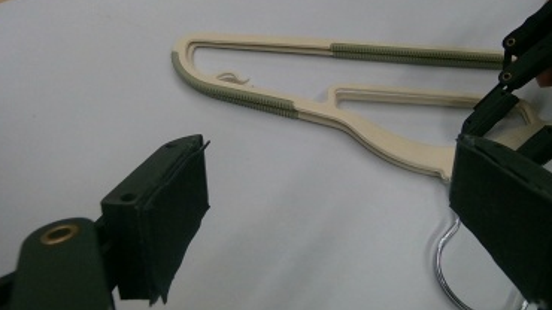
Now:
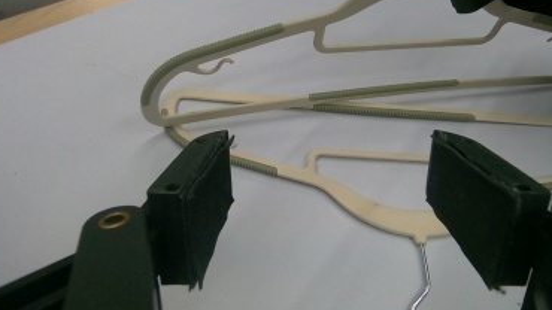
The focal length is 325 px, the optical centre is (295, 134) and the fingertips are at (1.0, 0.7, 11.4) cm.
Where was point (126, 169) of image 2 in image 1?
[142, 112]
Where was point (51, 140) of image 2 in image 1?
[67, 87]
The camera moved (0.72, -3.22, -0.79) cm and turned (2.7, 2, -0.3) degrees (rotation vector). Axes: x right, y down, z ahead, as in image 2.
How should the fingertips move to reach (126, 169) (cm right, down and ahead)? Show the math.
Same point in image 1: (142, 112)
Lens distortion: small
Corrected for the turn = (142, 112) rotated by (-2.7, -2, 0.3) degrees = (128, 126)
Shift in y = 126 - 169 = -43 px
Pixels from centre = 126 - 134 = -8 px
Depth = (focal length * move down - pixels from centre * move ahead) / shift = (325 * (-3.22) - (-8) * (-0.79)) / (-43) = (-1046.5 - 6.32) / (-43) = -1052.82 / (-43) = 24.5 cm
Right of the camera: about -12.9 cm
Down from the camera: about 2.7 cm
Offset = (right, down, depth) - fingertips = (-12.9, 2.7, 24.5) - (1.0, 0.7, 11.4) = (-13.9, 2.0, 13.1) cm
Between the fingers? no
